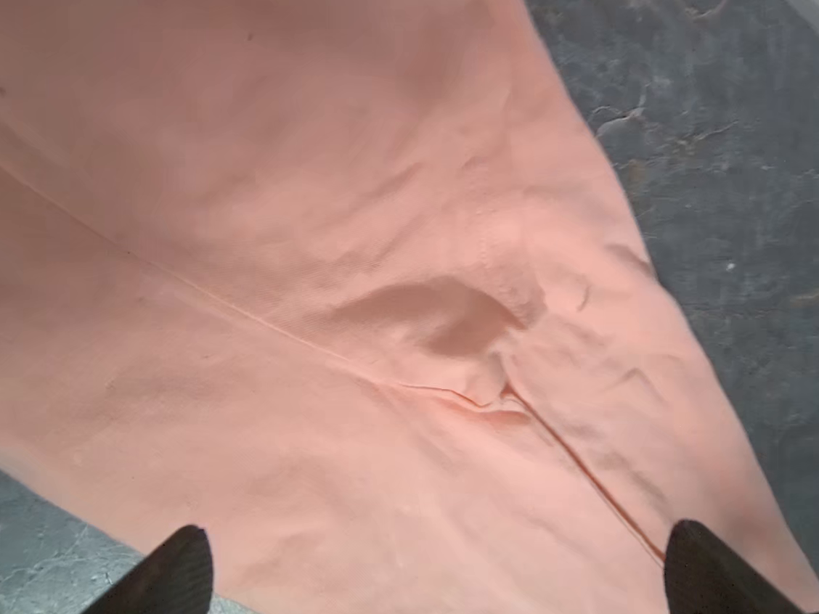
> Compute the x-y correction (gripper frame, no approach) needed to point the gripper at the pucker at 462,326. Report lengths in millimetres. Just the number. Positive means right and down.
(11, 21)
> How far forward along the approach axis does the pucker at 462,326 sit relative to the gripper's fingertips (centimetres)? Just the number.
11.6
